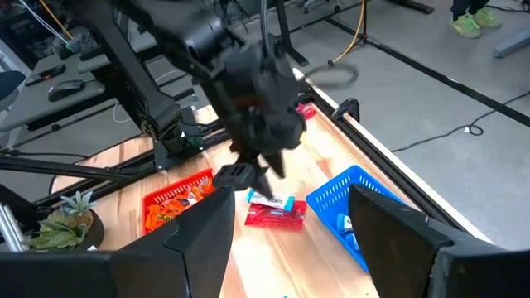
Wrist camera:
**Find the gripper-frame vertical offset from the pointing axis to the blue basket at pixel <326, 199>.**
Down by 19.6 cm.

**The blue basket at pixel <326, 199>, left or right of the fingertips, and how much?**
Right by 8.8 cm.

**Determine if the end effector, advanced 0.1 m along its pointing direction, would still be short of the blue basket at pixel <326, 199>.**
Yes.

